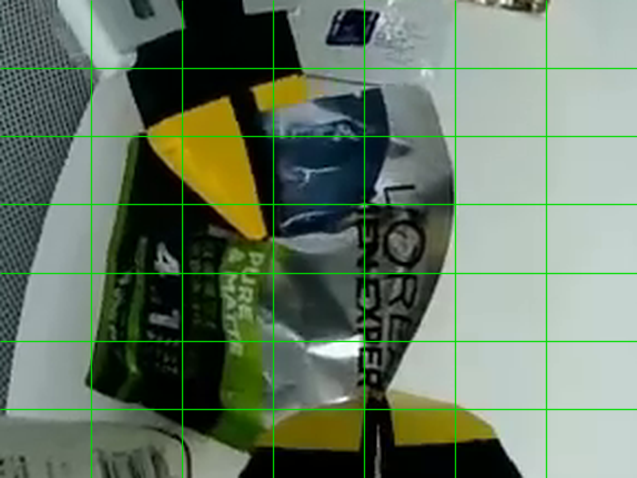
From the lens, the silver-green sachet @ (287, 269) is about 14cm away.
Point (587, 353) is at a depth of 13cm.
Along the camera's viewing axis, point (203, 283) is 16cm out.
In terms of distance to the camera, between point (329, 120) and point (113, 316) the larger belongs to point (113, 316).
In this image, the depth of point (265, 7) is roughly 13cm.
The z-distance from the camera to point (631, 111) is 15cm.
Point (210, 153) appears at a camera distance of 13cm.
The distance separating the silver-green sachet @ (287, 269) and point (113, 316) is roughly 9cm.
